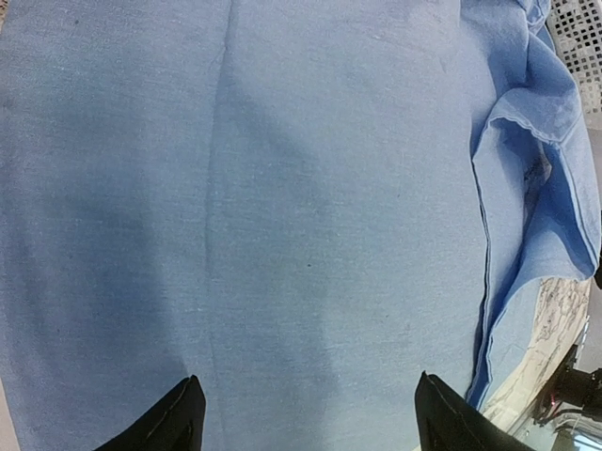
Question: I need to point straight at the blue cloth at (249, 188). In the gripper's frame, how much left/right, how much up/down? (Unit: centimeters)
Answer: 2.5 cm to the left and 5.0 cm up.

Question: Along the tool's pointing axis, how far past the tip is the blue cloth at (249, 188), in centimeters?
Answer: Roughly 6.1 cm.

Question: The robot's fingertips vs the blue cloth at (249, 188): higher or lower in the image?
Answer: Lower.

